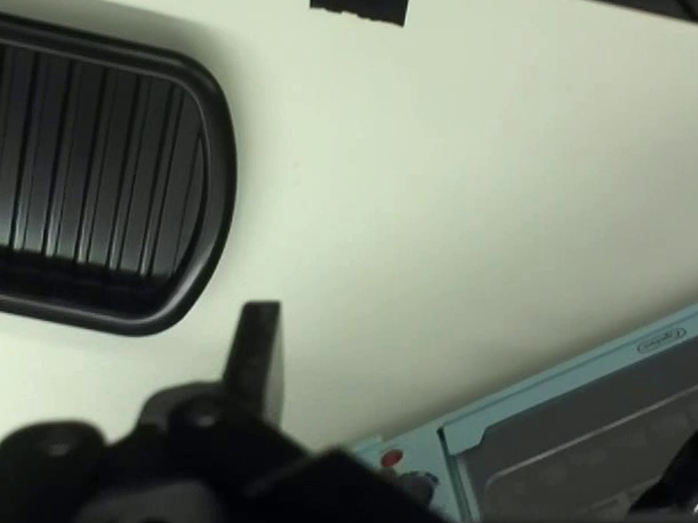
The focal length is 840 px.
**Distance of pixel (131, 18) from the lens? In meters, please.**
0.419 m, roughly.

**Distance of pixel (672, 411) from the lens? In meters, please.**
0.396 m, roughly.

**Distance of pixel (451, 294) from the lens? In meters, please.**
0.468 m, roughly.

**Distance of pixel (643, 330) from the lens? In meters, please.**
0.458 m, roughly.

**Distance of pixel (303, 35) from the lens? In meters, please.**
0.423 m, roughly.

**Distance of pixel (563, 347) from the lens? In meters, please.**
0.481 m, roughly.

